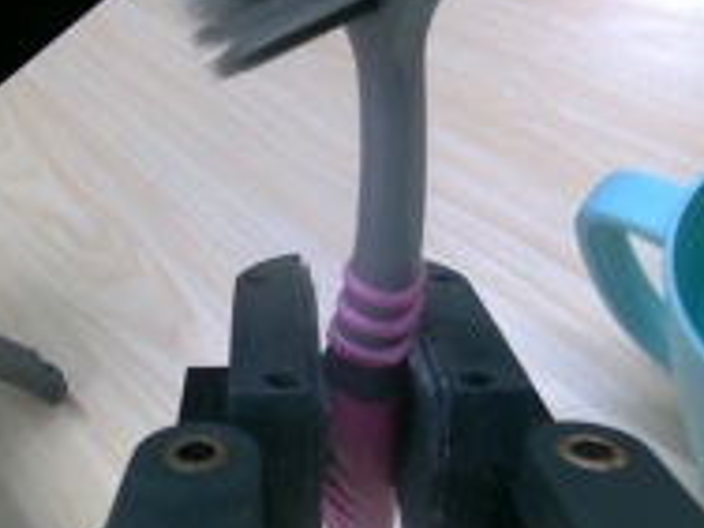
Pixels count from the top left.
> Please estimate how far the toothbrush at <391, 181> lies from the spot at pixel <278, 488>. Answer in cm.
About 3.2 centimeters.
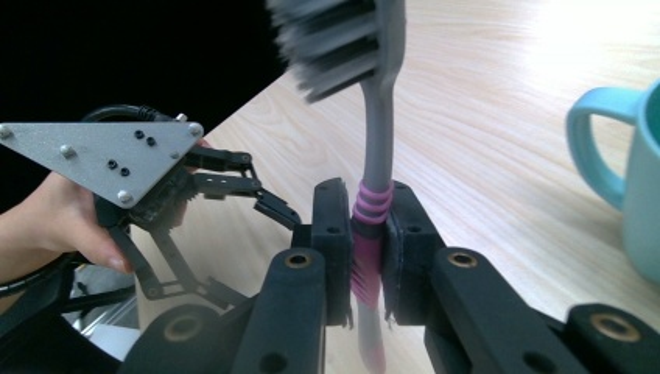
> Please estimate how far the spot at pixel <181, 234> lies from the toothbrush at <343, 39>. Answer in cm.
About 39.8 centimeters.
